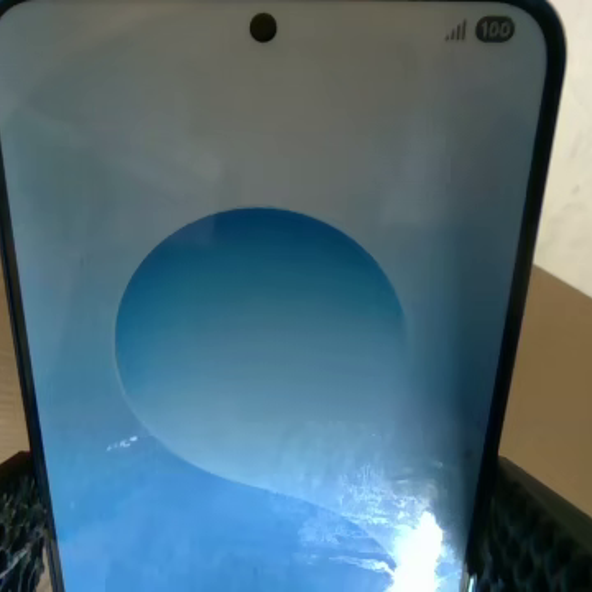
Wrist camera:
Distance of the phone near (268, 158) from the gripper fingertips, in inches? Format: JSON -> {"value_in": 2.3}
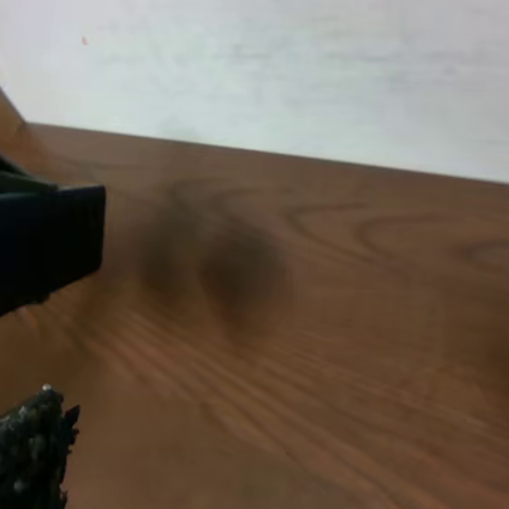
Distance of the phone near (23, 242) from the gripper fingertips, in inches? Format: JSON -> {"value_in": 10.1}
